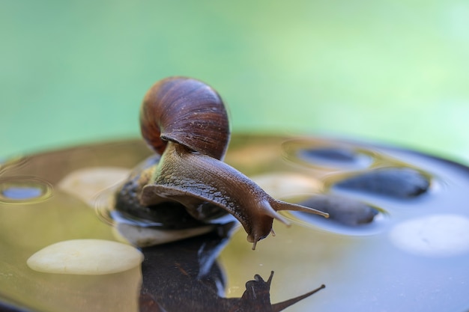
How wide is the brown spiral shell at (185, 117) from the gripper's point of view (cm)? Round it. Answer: 3 cm
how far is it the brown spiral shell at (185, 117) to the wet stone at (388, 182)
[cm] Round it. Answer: 9 cm
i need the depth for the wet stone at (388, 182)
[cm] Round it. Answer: 34 cm
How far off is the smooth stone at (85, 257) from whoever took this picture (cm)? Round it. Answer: 28 cm
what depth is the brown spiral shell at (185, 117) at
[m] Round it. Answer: 0.29 m
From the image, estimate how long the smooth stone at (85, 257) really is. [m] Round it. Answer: 0.04 m
